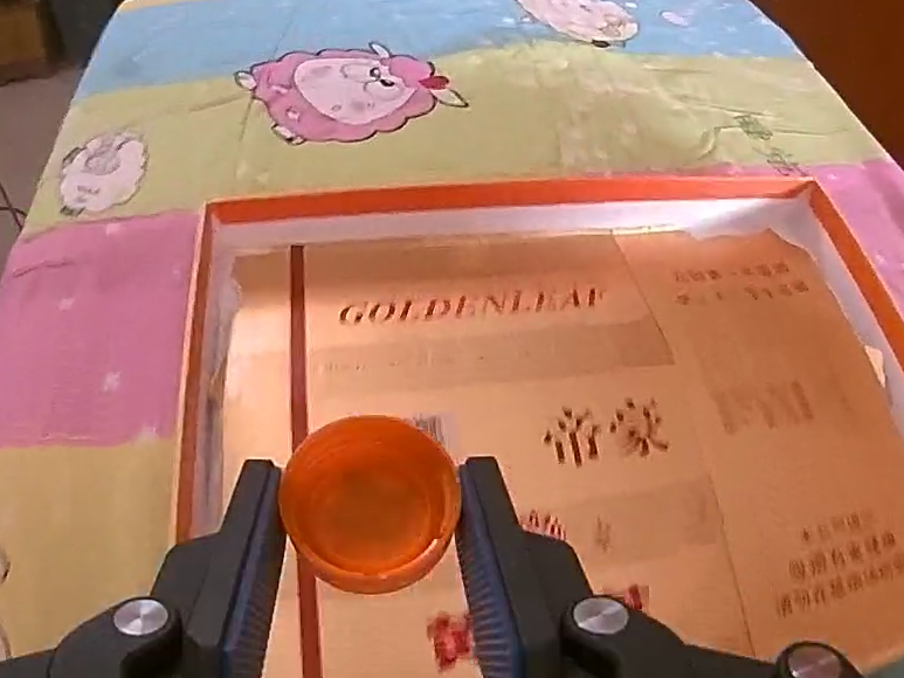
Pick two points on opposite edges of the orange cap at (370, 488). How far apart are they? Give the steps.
Real size ≈ 3.1 cm
Edge pixels: (370, 414), (370, 595)
Size in the image = 595 − 414 = 181 px
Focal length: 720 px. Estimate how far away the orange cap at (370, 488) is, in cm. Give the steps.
Distance = focal length × real size / size in the image = 720 × 3.1 / 181 = 12.3 cm
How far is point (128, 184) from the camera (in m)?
0.362
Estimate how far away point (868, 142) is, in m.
0.400
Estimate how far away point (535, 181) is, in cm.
30.9
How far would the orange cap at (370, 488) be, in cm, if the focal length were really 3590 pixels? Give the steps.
Distance = focal length × real size / size in the image = 3590 × 3.1 / 181 = 61.5 cm
